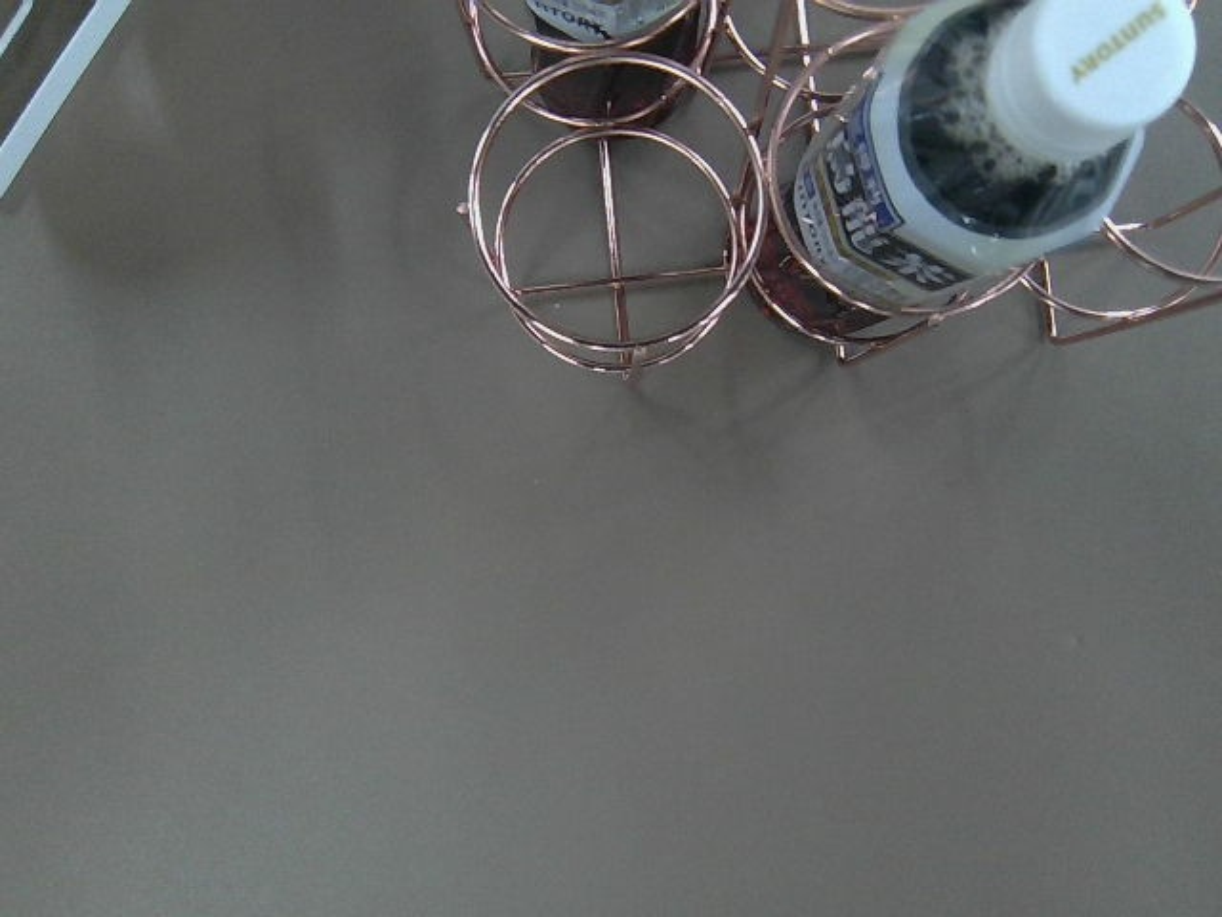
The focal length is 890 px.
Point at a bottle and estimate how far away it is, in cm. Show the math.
Location: (982, 151)
Edges: (889, 50), (1103, 219)
Apparent span = sqrt((1103 - 889)**2 + (219 - 50)**2) = 273 px
True span ~ 6.1 cm
Depth = focal length * true span / apparent span = 890 * 6.1 / 273 = 19.9 cm
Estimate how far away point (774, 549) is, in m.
0.37
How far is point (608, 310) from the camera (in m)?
0.37
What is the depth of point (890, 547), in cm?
36.7
